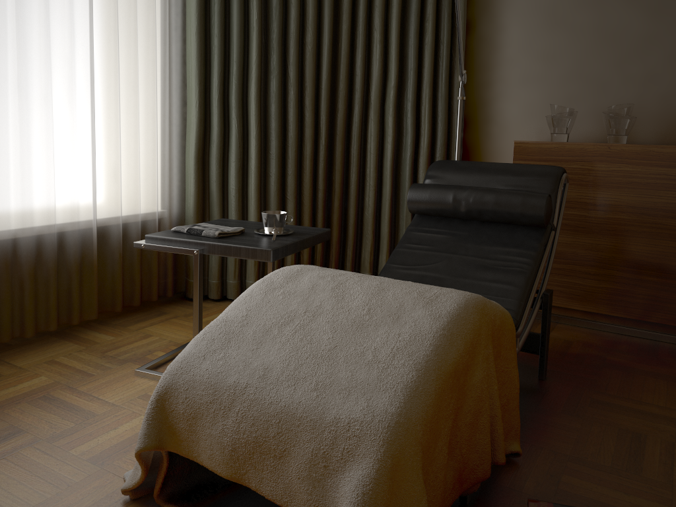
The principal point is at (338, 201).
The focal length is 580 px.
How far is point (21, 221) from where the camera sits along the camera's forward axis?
2.31 meters

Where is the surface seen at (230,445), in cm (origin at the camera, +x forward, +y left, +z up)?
(119, 22, -50)

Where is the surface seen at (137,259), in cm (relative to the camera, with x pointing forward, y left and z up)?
(280, 96, -28)

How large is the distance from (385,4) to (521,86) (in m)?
0.90

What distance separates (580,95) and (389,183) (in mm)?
1143

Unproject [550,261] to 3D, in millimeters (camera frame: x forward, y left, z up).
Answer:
(2281, -830, -238)

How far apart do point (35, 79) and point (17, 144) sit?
0.27 metres

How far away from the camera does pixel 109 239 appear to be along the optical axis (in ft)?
8.86

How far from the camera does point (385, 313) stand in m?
1.37

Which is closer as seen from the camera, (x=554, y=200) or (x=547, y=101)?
(x=554, y=200)

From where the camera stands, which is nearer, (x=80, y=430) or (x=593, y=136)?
(x=80, y=430)

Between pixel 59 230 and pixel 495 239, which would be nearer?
pixel 495 239

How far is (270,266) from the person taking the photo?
2.48 m

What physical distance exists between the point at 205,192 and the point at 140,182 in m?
0.36

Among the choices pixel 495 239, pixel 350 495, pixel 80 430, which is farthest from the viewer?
pixel 495 239

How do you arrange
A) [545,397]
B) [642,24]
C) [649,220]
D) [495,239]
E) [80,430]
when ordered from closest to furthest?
[80,430] → [545,397] → [495,239] → [649,220] → [642,24]

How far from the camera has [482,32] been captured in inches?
135

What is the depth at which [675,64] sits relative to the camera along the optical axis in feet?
9.63

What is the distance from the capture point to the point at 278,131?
3.03 meters

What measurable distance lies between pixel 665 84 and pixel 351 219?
177 centimetres

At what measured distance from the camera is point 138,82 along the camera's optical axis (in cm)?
276

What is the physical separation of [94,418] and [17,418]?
23cm

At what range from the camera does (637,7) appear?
300 cm
